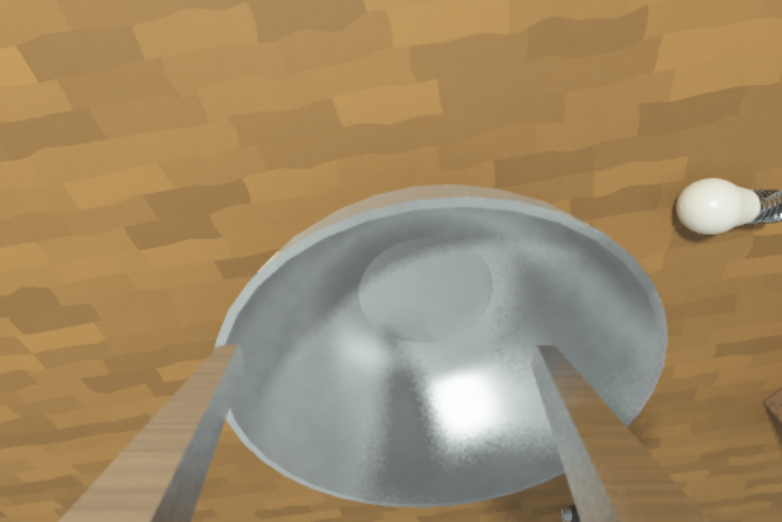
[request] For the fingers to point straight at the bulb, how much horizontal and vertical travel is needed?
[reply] right: 130 mm; up: 1 mm
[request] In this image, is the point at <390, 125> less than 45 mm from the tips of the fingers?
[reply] no
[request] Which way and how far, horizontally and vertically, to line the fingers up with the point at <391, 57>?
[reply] right: 1 mm; up: 52 mm
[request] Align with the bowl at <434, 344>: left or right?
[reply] right
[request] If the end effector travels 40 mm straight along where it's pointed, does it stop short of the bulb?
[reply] yes
